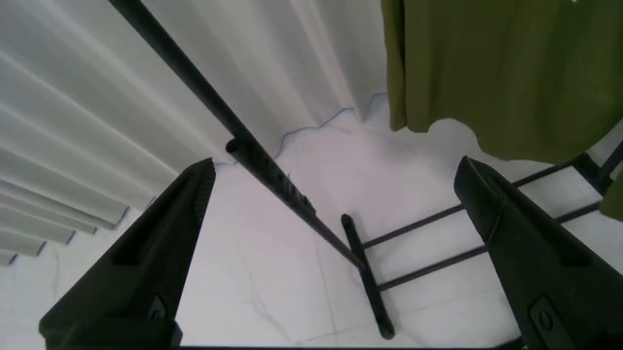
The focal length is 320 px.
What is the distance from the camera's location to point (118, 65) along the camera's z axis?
981mm

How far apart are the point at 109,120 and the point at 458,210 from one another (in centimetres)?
121.7

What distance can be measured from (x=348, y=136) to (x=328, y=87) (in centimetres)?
22.9

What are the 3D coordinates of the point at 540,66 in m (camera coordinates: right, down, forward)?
(0.327, -0.155, 0.440)

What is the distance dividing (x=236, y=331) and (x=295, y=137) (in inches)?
32.38

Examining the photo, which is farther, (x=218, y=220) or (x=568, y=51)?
(x=218, y=220)

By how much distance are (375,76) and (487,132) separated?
2.377 ft

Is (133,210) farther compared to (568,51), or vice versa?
(133,210)

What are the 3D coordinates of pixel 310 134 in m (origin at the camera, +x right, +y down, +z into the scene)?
(0.004, -0.187, 1.425)

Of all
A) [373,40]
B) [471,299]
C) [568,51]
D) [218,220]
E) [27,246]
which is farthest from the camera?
[27,246]

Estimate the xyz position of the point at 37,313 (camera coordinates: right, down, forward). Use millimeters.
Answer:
(-1302, 659, 1495)

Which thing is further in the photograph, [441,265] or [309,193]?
[309,193]

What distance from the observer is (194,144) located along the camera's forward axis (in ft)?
4.48

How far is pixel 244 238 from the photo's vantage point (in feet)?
4.20

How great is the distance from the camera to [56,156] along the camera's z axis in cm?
116.9

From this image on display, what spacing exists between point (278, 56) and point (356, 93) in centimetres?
34.7

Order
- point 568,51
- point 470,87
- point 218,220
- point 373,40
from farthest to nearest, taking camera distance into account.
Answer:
point 218,220 > point 373,40 > point 470,87 > point 568,51

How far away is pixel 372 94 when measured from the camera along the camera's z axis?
1.35 metres

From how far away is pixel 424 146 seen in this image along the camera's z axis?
3.900ft

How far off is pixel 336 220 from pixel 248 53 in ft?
2.17

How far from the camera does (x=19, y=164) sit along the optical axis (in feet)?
3.81

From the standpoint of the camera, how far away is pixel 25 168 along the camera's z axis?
3.886 feet

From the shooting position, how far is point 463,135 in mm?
1146
